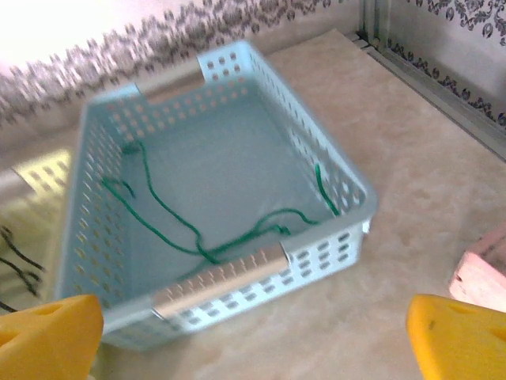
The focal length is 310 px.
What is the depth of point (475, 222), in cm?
24.4
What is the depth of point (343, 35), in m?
0.524
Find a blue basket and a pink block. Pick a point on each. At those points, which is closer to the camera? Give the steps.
Blue basket: pixel (236, 146), depth ~ 37.2 cm
Pink block: pixel (478, 280), depth ~ 18.0 cm
Depths: 18.0 < 37.2
Closer: pink block
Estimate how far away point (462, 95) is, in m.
0.395
